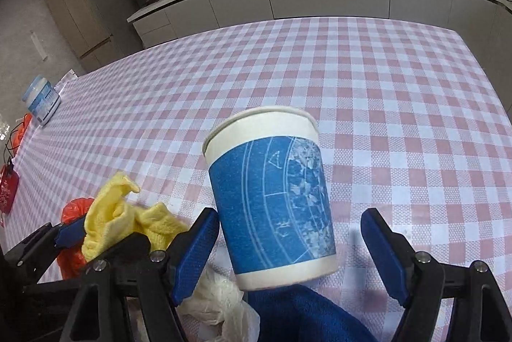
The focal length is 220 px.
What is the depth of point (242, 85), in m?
0.236
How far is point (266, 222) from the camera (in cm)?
9.0
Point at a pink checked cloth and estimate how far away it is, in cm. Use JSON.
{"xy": [420, 141], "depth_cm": 16.0}
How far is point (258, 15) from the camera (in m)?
1.320
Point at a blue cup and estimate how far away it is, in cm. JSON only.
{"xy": [263, 154], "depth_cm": 10.1}
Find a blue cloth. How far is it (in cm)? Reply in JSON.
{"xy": [307, 334], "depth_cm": 8.8}
